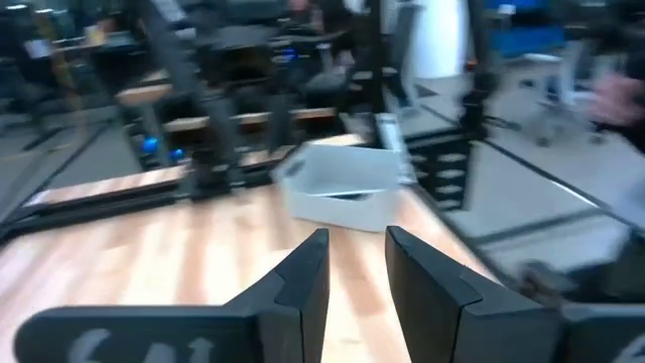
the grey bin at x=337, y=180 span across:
20.4 cm
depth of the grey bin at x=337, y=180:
64.3 cm
